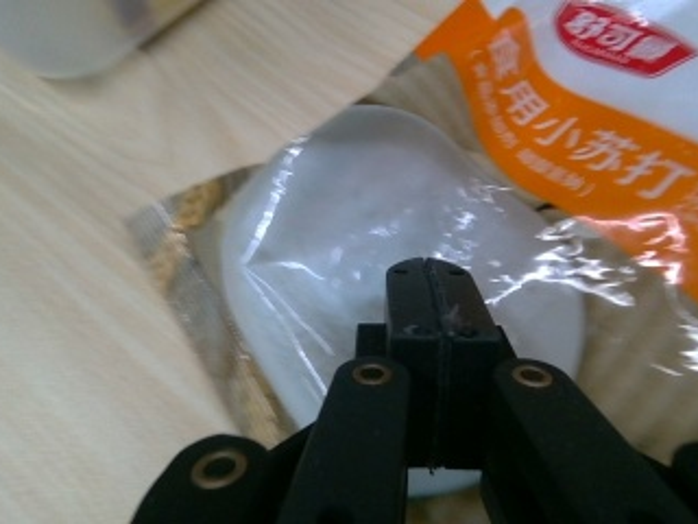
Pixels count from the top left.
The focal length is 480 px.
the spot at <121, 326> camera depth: 14 centimetres
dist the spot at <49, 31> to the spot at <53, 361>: 12 centimetres
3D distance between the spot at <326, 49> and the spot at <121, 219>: 10 centimetres
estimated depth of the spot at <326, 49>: 18 centimetres
